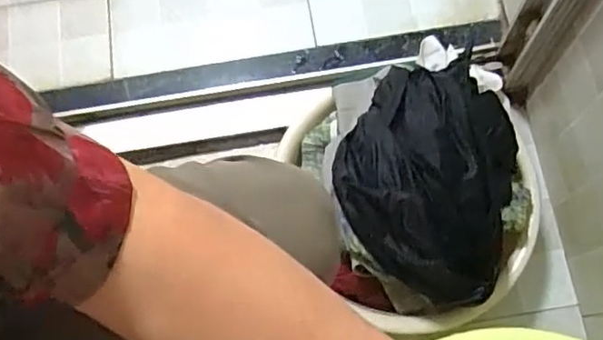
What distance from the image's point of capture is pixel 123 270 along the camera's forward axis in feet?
0.902

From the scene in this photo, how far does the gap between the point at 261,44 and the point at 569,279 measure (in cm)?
56.8

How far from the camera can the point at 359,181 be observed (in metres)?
0.609

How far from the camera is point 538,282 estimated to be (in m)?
0.775

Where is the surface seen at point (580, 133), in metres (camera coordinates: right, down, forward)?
(0.327, -0.043, 0.682)

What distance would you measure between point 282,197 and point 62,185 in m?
0.137

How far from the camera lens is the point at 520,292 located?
765 mm

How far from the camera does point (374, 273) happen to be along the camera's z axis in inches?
25.28

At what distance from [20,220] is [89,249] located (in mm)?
36

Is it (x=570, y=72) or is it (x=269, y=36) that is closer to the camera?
(x=570, y=72)

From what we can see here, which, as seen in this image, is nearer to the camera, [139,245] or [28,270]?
[28,270]

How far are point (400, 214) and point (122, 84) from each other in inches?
18.41

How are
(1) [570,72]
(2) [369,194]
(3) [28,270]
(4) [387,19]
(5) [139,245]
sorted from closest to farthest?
(3) [28,270]
(5) [139,245]
(2) [369,194]
(1) [570,72]
(4) [387,19]

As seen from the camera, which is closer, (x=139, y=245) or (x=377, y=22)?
(x=139, y=245)

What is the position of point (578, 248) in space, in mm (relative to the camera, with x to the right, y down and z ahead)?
(354, 100, 744)

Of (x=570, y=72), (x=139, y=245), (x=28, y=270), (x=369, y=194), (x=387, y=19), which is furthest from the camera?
(x=387, y=19)

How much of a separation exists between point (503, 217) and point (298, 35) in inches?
17.70

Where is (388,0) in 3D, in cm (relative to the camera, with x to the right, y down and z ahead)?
(13.3, -25.9, 90.3)

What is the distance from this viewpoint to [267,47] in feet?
3.088

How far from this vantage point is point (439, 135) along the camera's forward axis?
62.6 cm

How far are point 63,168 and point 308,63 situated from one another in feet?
2.057

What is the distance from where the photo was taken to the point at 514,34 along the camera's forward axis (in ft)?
2.536

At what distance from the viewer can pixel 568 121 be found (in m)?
0.702
